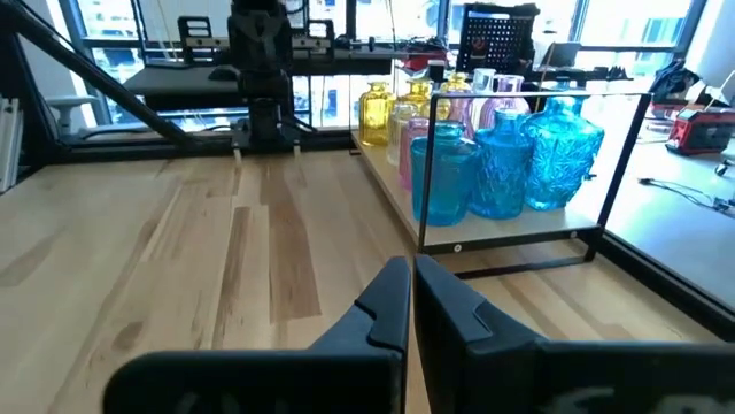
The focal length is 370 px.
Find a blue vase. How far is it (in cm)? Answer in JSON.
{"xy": [507, 147], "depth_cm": 36.3}
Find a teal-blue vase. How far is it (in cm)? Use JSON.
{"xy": [567, 137], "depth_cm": 36.9}
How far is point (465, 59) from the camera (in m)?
2.375
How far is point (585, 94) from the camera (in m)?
0.359
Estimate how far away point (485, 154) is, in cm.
37.1
